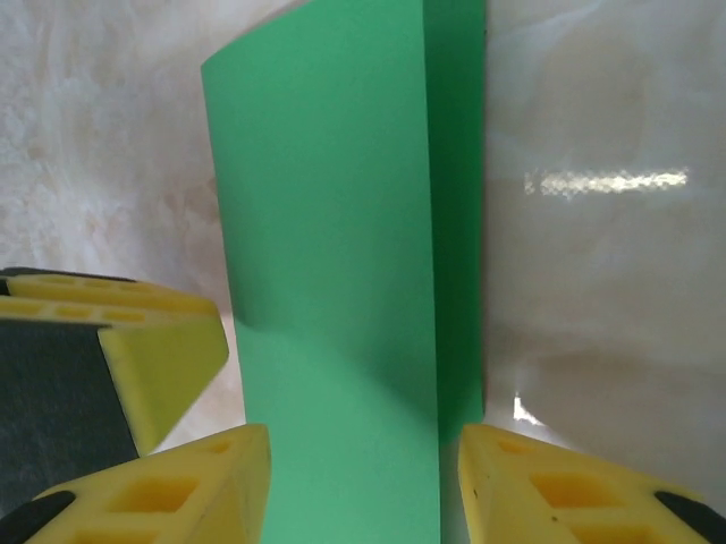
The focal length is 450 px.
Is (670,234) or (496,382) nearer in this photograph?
(670,234)

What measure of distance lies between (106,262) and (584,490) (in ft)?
0.815

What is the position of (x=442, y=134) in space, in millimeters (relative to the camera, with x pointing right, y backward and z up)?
(16, -88, 28)

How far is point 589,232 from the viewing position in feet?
0.282

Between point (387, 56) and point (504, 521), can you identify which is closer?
point (504, 521)

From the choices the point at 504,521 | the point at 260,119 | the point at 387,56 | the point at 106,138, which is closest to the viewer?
the point at 504,521

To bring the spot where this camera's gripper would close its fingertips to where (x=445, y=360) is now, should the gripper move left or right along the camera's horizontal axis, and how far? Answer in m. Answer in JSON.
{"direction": "right", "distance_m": 0.017}

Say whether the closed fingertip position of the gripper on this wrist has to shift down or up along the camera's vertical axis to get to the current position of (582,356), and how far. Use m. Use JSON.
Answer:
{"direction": "up", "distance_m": 0.019}

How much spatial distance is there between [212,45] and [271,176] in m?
0.061

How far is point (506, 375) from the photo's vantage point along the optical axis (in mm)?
103

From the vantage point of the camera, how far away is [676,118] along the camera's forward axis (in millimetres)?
74

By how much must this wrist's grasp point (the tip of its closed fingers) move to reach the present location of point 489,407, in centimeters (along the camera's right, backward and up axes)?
(3.0, -1.4, 0.4)

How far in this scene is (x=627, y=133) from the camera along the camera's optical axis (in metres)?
0.079

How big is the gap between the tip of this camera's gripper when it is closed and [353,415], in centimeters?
2.4

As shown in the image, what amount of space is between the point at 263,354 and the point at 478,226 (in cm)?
8.2

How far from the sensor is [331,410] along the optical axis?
124 mm

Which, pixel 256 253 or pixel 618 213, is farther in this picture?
pixel 256 253

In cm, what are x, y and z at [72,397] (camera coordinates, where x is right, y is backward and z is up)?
(-6.3, -9.6, -2.6)

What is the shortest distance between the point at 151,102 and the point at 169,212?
0.044 m

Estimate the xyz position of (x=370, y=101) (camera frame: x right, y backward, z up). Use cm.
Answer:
(0.1, -9.4, 3.7)

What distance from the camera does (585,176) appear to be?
0.277 ft

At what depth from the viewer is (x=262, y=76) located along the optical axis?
11.8 centimetres

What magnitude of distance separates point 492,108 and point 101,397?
106 millimetres

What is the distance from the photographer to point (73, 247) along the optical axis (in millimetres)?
270

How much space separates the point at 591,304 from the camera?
0.088 metres

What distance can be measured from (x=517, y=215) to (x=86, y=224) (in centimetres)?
24.4

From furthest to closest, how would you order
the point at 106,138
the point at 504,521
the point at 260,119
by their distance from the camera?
the point at 106,138
the point at 260,119
the point at 504,521
